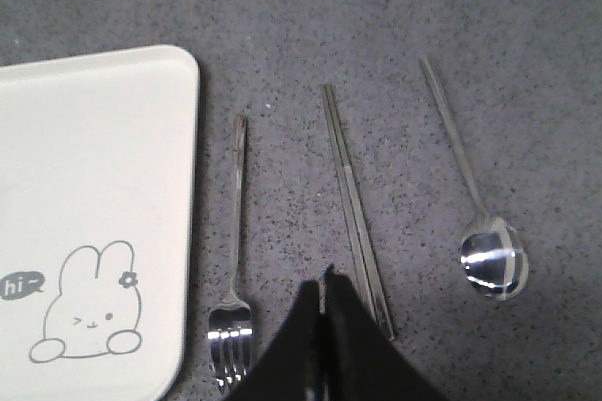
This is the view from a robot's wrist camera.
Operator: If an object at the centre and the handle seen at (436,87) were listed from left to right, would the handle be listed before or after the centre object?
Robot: After.
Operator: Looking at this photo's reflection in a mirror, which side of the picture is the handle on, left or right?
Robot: Left.
